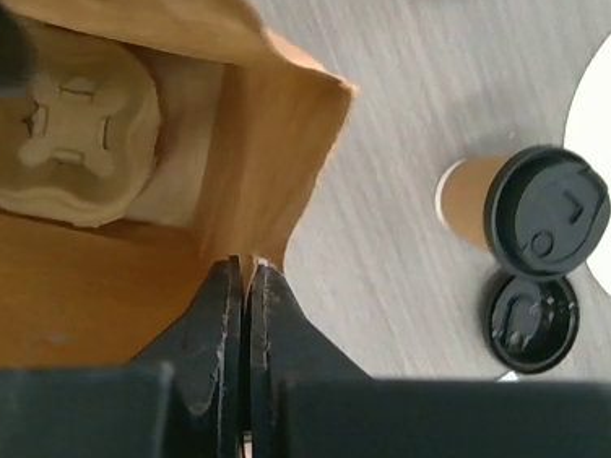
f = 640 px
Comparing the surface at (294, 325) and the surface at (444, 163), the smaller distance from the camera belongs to the surface at (294, 325).
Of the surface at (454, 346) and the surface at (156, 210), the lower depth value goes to the surface at (156, 210).
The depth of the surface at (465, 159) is 49.1 cm.
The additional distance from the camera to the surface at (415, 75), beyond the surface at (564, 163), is 7.0 cm.
